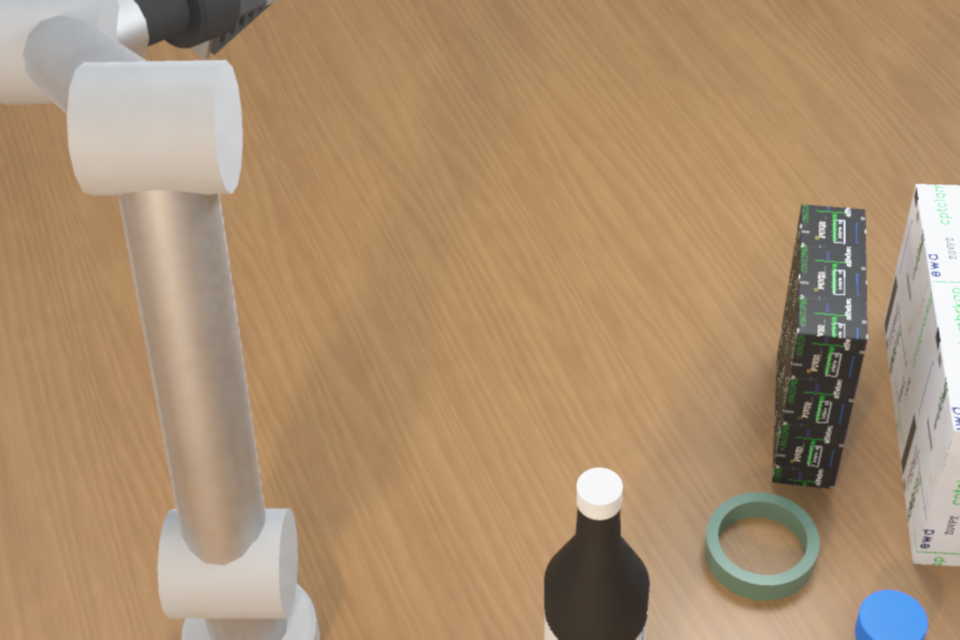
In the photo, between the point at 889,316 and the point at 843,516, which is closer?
the point at 843,516

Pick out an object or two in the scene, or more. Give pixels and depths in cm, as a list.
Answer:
- bottle (596, 571): 103.0 cm

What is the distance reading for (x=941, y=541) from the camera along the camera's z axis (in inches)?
49.70

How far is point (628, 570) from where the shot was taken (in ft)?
3.418

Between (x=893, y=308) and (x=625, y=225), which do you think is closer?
(x=893, y=308)

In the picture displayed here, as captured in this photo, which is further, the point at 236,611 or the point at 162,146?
the point at 236,611

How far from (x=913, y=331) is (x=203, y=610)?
65.9cm

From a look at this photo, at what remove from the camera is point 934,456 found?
48.09 inches

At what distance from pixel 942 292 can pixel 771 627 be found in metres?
0.315

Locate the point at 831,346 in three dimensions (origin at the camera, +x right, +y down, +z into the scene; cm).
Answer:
(28.4, 2.1, 121.1)

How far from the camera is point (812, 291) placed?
123.7 centimetres

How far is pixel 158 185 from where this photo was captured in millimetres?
947

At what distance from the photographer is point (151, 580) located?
1311 millimetres

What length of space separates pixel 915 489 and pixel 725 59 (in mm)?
669

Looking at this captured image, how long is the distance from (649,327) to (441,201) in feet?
0.938

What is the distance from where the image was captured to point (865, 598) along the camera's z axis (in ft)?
4.165

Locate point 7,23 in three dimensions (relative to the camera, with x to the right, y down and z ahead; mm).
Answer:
(-367, -230, 1162)

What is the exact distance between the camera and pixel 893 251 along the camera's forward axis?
1548 mm
